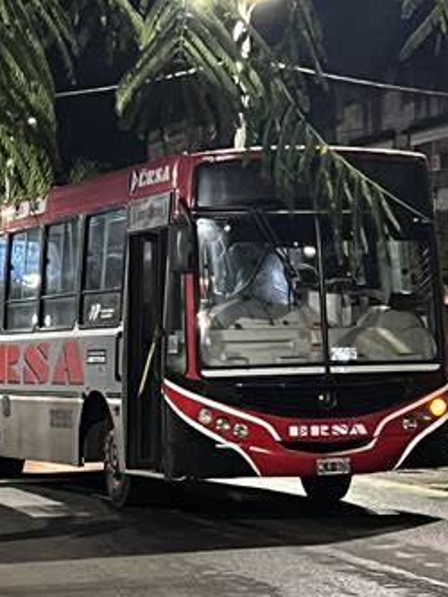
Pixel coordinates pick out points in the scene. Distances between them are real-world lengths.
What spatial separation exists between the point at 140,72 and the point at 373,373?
10312 millimetres

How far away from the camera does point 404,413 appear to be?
1600 cm

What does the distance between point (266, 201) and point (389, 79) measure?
40.5 metres

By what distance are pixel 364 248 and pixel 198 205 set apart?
887 centimetres

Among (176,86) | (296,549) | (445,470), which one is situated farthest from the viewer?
(445,470)

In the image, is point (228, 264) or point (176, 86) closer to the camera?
point (176, 86)

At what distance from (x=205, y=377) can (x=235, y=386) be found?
10.9 inches

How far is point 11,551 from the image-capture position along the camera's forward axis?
14.5 m

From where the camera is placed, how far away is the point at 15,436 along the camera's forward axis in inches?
774

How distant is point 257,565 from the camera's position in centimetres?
1347

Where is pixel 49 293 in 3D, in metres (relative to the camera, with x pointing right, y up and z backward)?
(-1.85, 0.06, -18.92)

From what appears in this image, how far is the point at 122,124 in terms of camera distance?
6.08 m

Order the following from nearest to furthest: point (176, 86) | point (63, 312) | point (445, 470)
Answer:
1. point (176, 86)
2. point (63, 312)
3. point (445, 470)

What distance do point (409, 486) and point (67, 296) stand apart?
181 inches

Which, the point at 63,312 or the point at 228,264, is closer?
the point at 228,264

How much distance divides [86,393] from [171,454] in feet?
7.66

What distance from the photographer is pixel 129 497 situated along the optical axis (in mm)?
17796

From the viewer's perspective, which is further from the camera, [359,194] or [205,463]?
[205,463]

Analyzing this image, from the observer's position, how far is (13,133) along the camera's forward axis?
18.0ft

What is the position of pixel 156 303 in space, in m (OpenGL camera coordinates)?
(-0.61, -0.05, -16.21)

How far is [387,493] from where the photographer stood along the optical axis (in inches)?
754

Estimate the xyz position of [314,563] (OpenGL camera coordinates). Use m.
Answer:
(0.68, -2.00, -13.54)

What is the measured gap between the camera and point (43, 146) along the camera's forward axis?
5.64m
